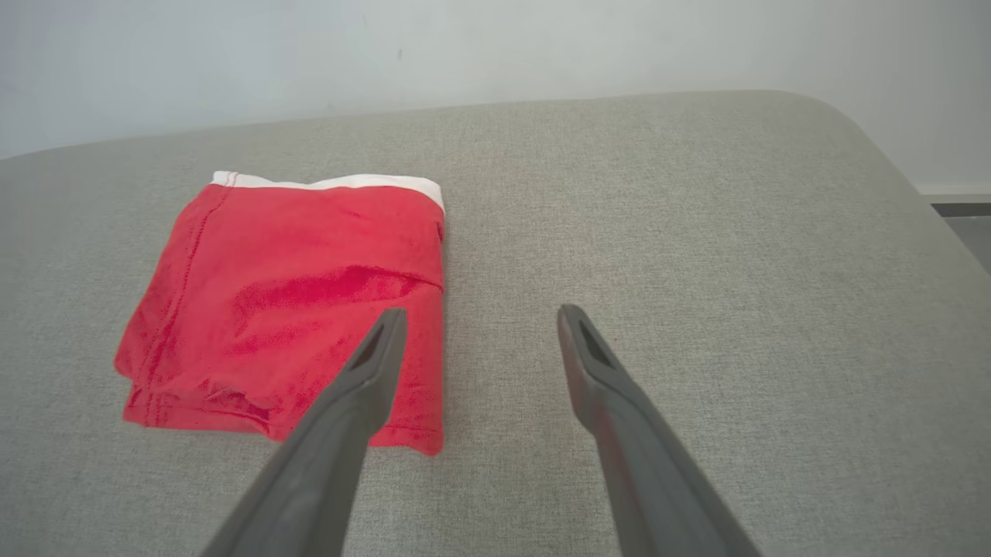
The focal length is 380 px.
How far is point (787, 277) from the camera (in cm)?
23.7
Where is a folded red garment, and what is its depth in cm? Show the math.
Pixel: (294, 294)
Edges: (136, 307), (442, 317)
Apparent span = sqrt((442 - 136)**2 + (317 - 307)**2) = 306 px
Actual span ~ 17.0 cm
Depth = focal length * actual span / apparent span = 380 * 17.0 / 306 = 21.1 cm
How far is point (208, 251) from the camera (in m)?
0.214
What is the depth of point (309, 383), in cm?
17.2
